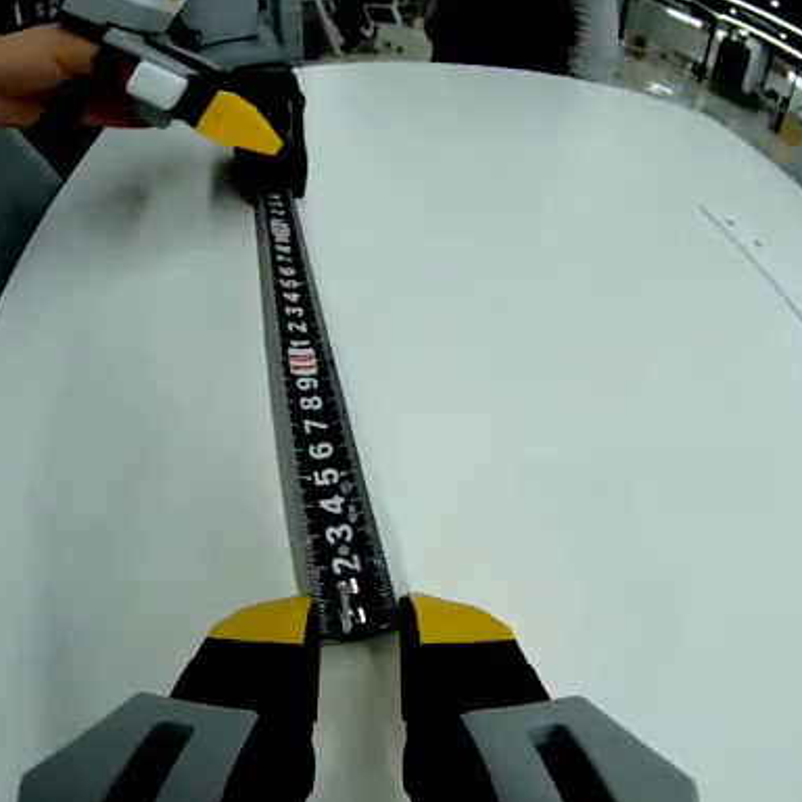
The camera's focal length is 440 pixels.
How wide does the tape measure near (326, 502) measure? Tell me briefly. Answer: The tape measure near (326, 502) is roughly 25 millimeters across.
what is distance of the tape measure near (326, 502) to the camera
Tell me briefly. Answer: In this image, the depth of the tape measure near (326, 502) is roughly 140 millimeters.
